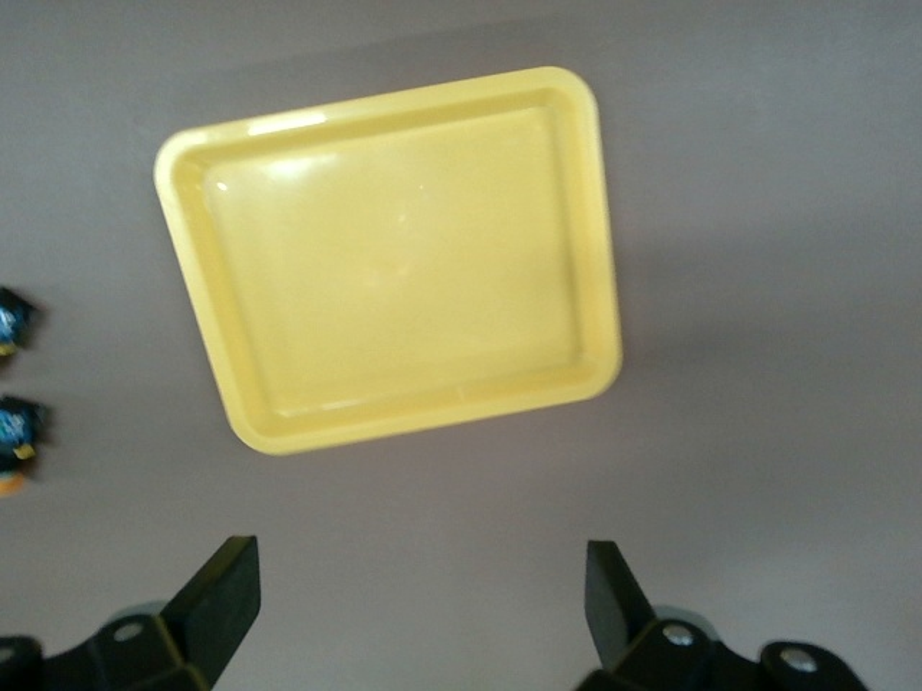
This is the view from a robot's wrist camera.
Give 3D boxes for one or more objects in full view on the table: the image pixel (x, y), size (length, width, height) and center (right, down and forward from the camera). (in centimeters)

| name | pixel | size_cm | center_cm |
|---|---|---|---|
| yellow plastic tray | [437, 255] | [33.5, 26.7, 2.5] | [-4.7, -6.0, 45.7] |

